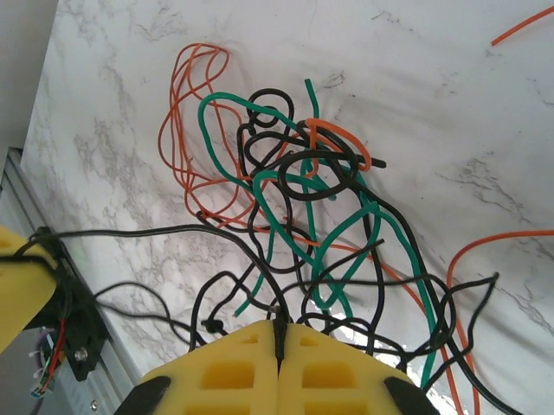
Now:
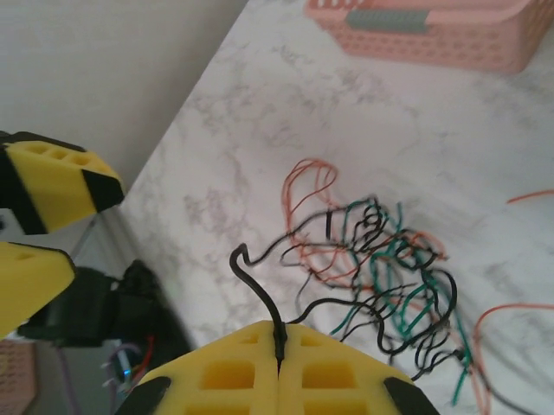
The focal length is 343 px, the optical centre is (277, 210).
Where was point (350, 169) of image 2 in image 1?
[247, 46]
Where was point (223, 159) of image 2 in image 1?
[104, 75]
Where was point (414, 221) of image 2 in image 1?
[342, 107]
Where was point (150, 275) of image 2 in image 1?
[56, 243]
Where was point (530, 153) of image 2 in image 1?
out of view
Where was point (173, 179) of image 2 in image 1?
[60, 116]
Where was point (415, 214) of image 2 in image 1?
[342, 96]
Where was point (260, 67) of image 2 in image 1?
out of view
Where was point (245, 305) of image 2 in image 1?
[150, 269]
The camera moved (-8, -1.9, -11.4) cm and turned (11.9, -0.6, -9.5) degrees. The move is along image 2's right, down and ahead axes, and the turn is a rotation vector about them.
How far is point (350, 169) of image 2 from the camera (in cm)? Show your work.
Match in image 1: (247, 46)
Lens distortion: small
Corrected for the turn = (247, 46) rotated by (-11.9, 0.6, 9.5) degrees = (272, 124)
Shift in x = 272 − 350 = -78 px
Pixels from centre = 272 − 277 = -5 px
Depth = (focal length × move right − pixels from centre × move ahead) / shift = (343 × (-8) − (-5) × (-11.4)) / (-78) = (-2744 − 57) / (-78) = -2801 / (-78) = 35.9 cm
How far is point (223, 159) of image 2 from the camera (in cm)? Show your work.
Match in image 1: (104, 75)
Lens distortion: small
Corrected for the turn = (104, 75) rotated by (-11.9, 0.6, 9.5) degrees = (137, 128)
Shift in x = 137 − 223 = -86 px
Pixels from centre = 137 − 277 = -140 px
Depth = (focal length × move right − pixels from centre × move ahead) / shift = (343 × (-8) − (-140) × (-11.4)) / (-86) = (-2744 − 1596) / (-86) = -4340 / (-86) = 50.5 cm
